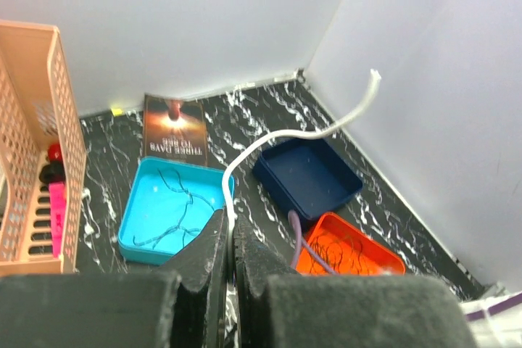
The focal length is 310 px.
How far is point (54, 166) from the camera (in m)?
0.561
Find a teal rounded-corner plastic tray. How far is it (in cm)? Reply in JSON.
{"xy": [175, 199], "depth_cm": 62.3}
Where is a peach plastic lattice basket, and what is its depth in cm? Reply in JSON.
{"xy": [4, 109], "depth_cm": 44.4}
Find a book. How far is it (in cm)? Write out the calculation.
Position in the image: (175, 126)
Endpoints: (144, 126), (206, 134)
Size in pixels = √((206 − 144)² + (134 − 126)²) = 63 px
Physical size ≈ 14.1 cm
Distance = focal length × physical size ÷ size in pixels = 310 × 14.1 ÷ 63 = 69.4 cm
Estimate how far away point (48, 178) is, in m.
0.561
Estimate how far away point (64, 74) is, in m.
0.466
